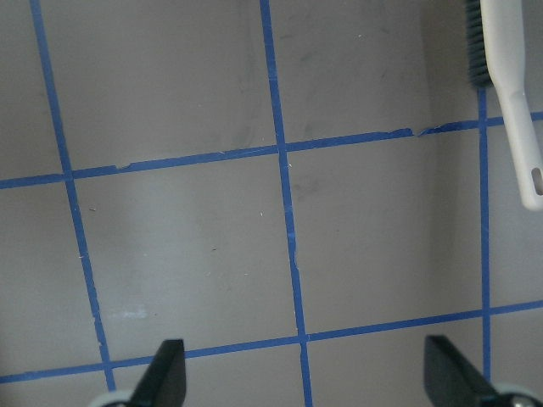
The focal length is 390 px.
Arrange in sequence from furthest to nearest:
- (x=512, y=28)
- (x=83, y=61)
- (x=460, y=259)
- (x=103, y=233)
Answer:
(x=460, y=259) → (x=103, y=233) → (x=83, y=61) → (x=512, y=28)

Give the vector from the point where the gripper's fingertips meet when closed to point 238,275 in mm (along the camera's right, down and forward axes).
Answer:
(-53, 27, 317)

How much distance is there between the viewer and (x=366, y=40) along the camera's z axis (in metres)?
0.44

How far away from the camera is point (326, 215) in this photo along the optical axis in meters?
0.47

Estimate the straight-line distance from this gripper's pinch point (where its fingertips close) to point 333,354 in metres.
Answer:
0.37

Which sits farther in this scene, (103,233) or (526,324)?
(526,324)

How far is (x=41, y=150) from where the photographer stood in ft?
1.44

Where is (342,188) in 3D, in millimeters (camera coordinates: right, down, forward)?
(82, -19, 465)

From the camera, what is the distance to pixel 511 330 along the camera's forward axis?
51.1cm

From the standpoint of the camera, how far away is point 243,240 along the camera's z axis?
1.542 ft

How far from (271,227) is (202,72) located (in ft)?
0.63

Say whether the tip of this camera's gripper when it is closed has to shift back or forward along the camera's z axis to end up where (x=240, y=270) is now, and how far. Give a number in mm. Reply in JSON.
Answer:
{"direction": "forward", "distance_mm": 316}

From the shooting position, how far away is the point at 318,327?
0.49 metres

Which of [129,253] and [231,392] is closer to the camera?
[129,253]

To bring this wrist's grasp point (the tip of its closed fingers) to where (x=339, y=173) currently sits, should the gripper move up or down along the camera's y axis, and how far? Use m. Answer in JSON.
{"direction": "up", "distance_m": 0.095}

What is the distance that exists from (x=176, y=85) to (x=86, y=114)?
0.10 m

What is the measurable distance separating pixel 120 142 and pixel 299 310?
29.1 cm

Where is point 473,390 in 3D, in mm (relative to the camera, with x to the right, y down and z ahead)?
(56, 52, 110)

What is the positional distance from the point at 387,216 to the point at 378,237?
1.09 inches

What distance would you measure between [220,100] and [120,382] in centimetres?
36.9

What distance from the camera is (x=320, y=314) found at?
492 mm

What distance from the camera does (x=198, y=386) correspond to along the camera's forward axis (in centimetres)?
50.1

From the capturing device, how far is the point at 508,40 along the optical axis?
0.39 metres

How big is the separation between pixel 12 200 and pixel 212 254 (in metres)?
0.23

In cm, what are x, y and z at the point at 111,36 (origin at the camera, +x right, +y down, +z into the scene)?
(-17.2, -18.0, 42.1)

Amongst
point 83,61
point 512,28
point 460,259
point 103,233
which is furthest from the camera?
point 460,259

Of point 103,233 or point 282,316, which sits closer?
point 103,233
